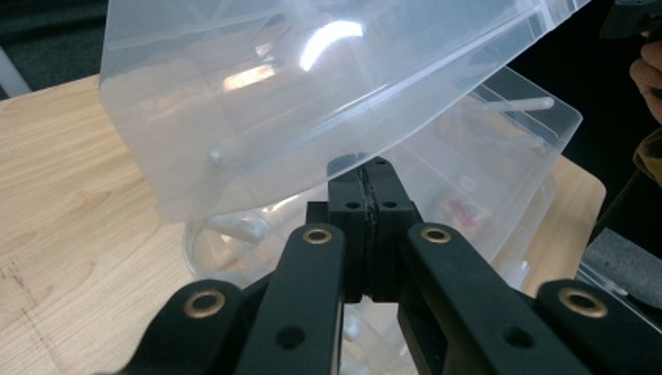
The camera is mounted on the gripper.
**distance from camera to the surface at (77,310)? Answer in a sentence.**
The camera sees the surface at (77,310) at a depth of 10.6 in.

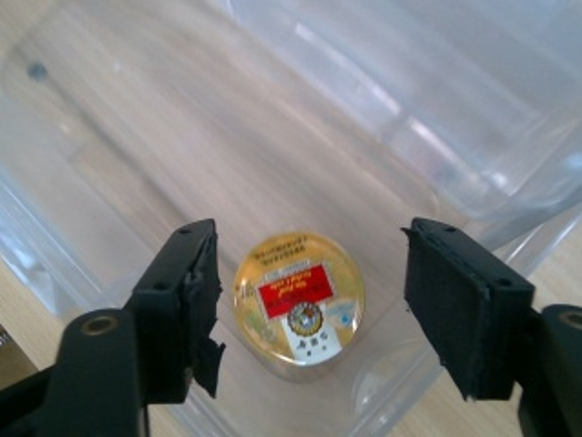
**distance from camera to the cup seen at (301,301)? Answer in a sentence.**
The camera sees the cup seen at (301,301) at a depth of 8.0 in.

